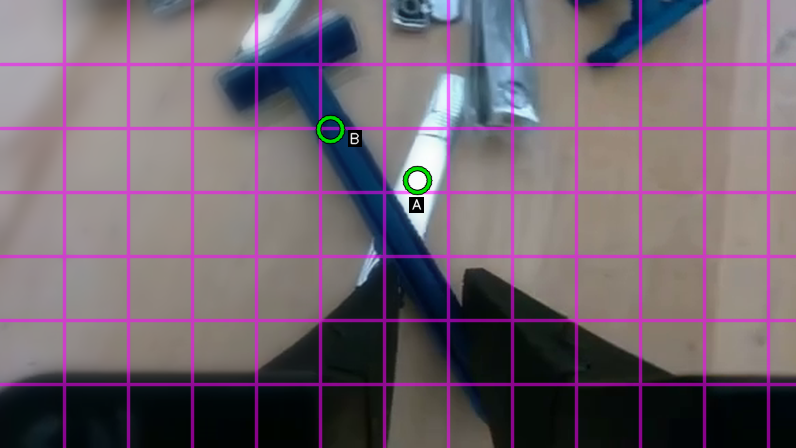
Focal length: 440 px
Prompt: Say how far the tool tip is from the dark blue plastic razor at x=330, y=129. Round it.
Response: 4 cm.

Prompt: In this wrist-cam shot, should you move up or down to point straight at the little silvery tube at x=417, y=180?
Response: Up.

